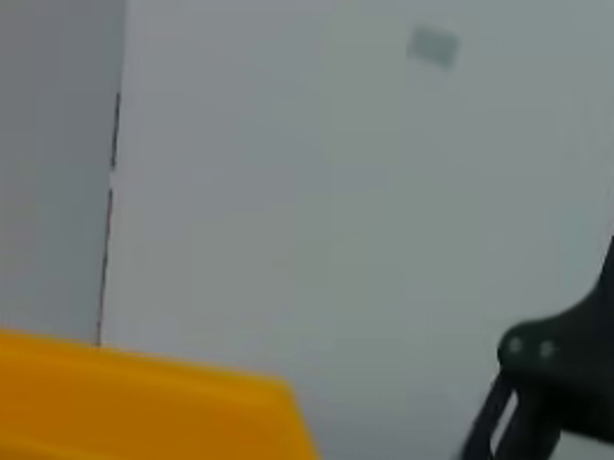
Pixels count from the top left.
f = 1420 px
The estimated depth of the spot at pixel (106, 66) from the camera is 906mm.
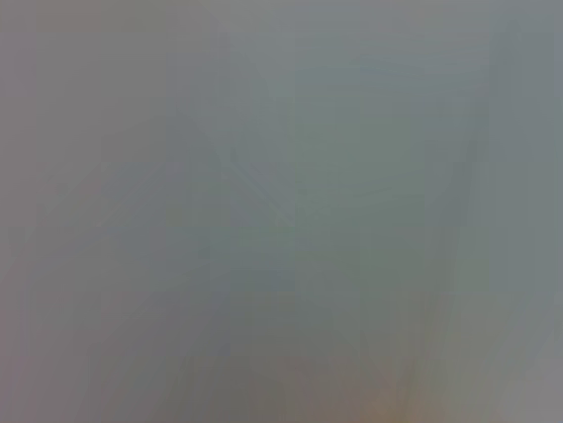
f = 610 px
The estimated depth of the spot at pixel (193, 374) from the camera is 400mm.
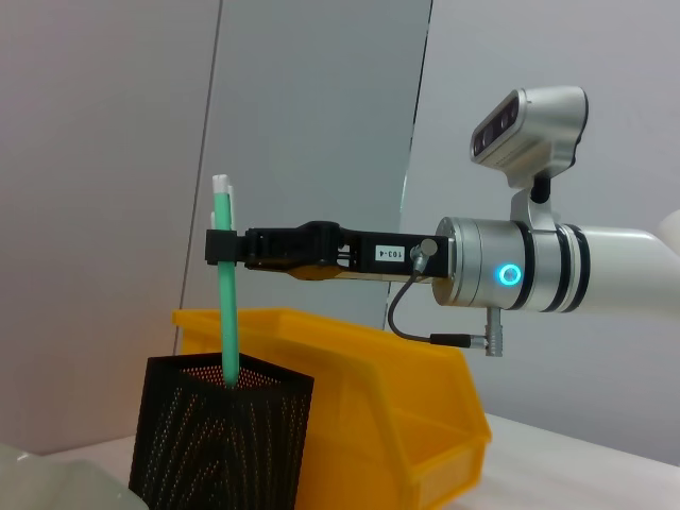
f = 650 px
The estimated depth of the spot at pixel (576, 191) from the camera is 864mm.
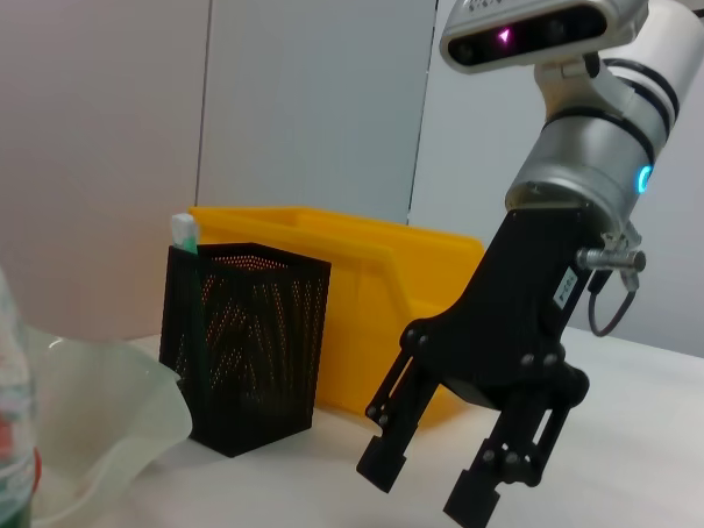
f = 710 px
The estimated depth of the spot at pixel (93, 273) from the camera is 559mm.
